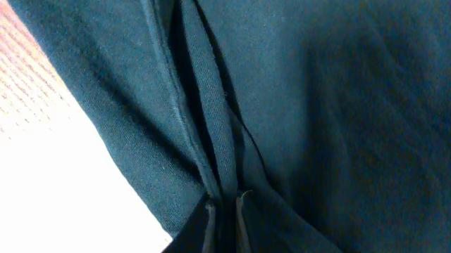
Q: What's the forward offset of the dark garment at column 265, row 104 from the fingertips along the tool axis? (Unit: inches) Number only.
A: 1.2
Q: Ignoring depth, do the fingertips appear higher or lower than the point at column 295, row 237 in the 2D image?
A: higher
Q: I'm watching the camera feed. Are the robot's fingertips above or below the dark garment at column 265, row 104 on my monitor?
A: below
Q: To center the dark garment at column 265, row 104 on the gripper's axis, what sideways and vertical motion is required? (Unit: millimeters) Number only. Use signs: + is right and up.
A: [20, 35]
